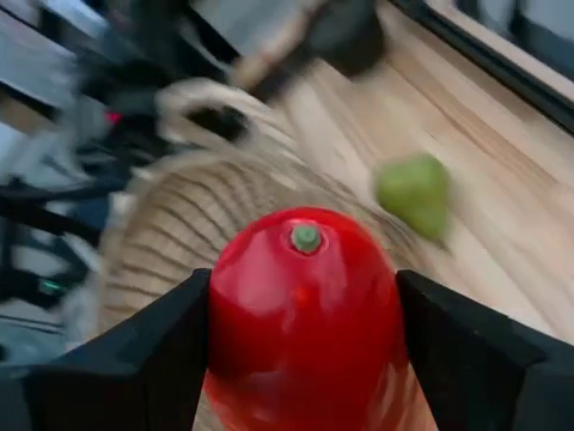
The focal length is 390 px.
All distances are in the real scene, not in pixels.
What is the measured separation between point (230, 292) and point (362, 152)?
1.591 feet

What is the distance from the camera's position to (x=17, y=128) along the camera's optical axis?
4.29 meters

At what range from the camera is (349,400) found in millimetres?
84

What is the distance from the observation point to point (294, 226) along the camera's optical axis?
0.297 ft

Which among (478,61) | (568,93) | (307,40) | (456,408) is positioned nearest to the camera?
(456,408)

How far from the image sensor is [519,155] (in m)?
0.42

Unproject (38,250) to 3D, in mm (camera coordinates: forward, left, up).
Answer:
(908, 602, -85)

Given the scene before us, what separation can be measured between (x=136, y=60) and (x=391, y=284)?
0.60 metres

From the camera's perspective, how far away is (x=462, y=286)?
401mm

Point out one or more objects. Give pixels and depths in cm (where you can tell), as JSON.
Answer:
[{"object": "red pepper", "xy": [303, 314], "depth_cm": 8.1}, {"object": "basket", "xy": [182, 228]}]

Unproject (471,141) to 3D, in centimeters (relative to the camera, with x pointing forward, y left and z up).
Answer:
(45.8, -21.5, 8.6)

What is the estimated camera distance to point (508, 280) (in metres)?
0.38

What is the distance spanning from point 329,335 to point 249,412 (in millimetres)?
26

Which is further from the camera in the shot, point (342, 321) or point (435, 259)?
point (435, 259)

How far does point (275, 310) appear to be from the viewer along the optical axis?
0.269ft

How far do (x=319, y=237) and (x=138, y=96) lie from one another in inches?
20.43

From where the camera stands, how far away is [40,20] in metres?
4.04

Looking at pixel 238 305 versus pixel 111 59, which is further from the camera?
pixel 111 59
